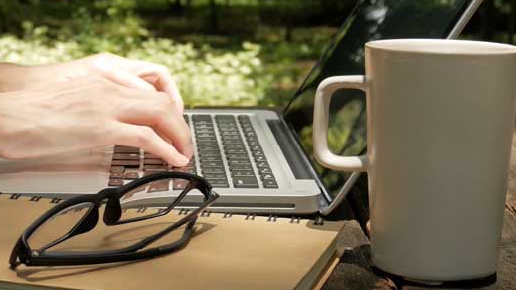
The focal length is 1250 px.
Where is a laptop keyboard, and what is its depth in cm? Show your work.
Location: (211, 157)
Endpoints: (111, 161), (262, 151)
Apparent span = √((262 − 111)² + (161 − 151)²) = 151 px
True span ≈ 11.3 cm
Distance = focal length × true span ÷ apparent span = 1250 × 11.3 ÷ 151 = 93.5 cm
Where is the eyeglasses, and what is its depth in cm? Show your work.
Location: (115, 215)
Endpoints: (11, 253), (215, 193)
Apparent span = √((215 − 11)² + (253 − 193)²) = 213 px
True span ≈ 12.4 cm
Distance = focal length × true span ÷ apparent span = 1250 × 12.4 ÷ 213 = 72.8 cm
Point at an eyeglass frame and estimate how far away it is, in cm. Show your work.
Location: (113, 219)
Endpoints: (9, 257), (217, 195)
Apparent span = √((217 − 9)² + (257 − 195)²) = 217 px
True span ≈ 12.2 cm
Distance = focal length × true span ÷ apparent span = 1250 × 12.2 ÷ 217 = 70.3 cm
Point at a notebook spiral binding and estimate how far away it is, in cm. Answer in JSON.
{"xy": [180, 212], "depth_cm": 77.5}
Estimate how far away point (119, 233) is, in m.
0.734
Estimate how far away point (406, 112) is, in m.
0.708
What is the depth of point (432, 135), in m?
0.704
